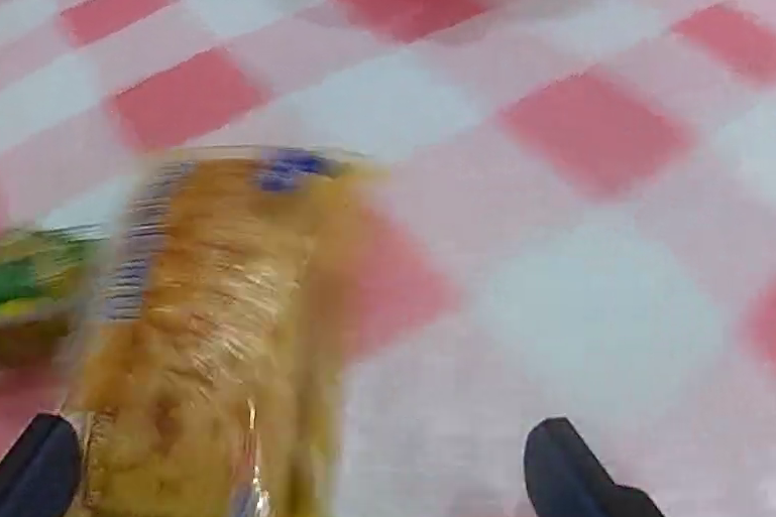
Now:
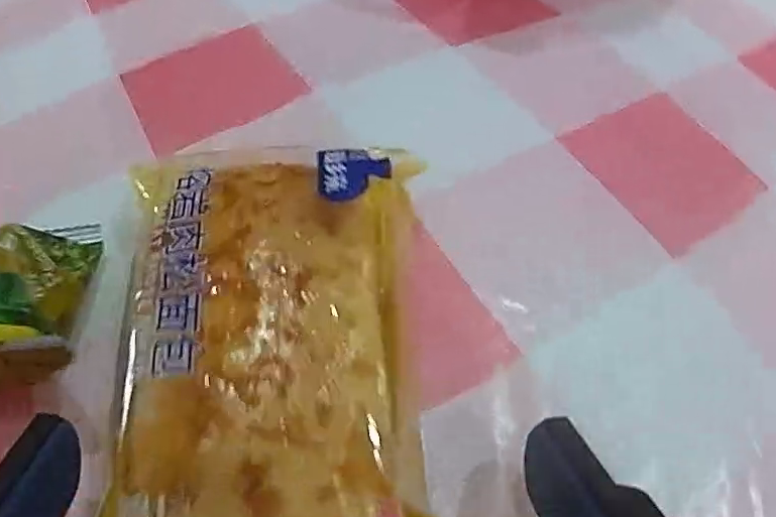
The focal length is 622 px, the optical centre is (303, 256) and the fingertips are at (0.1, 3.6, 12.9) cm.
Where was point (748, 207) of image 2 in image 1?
[683, 160]
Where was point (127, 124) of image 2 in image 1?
[115, 141]
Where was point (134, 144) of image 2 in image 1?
[121, 157]
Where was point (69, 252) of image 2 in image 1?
[70, 245]
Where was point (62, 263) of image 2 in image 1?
[64, 254]
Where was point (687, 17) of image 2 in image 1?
out of view
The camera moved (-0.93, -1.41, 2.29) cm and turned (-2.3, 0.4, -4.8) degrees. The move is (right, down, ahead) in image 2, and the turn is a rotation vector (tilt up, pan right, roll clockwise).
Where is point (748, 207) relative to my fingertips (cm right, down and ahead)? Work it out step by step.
In image 1: (683, 160)
Lens distortion: too large to triangulate
Depth by eye ≈ 15.7 cm
Right of the camera ≈ 13.9 cm
Down from the camera ≈ -1.5 cm
Offset = (right, down, depth) − fingertips = (13.9, -1.5, 15.7) − (0.1, 3.6, 12.9) = (13.8, -5.1, 2.8) cm
Between the fingers? no
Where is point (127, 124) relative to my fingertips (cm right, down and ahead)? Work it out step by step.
In image 1: (115, 141)
Lens distortion: small
Without the rotation = (115, 141) rotated by (2.3, -0.4, 4.8) degrees = (120, 99)
Parallax in y = 99 − 124 = -25 px
Pixels from centre = 99 − 256 = -157 px
Depth = (focal length × move down − pixels from centre × move ahead) / parallax = (622 × (-1.41) − (-157) × 2.29) / (-25) = (-877.02 − (-359.53)) / (-25) = -517.49 / (-25) = 20.7 cm
Right of the camera ≈ -6.1 cm
Down from the camera ≈ -4.6 cm
Offset = (right, down, depth) − fingertips = (-6.1, -4.6, 20.7) − (0.1, 3.6, 12.9) = (-6.2, -8.2, 7.8) cm
Between the fingers? no
